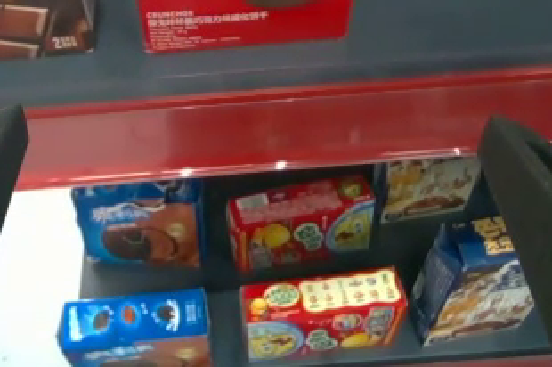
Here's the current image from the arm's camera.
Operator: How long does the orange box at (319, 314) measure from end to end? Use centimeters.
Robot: Around 15 centimetres, longest side.
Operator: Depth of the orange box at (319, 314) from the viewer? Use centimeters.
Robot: Around 52 centimetres.
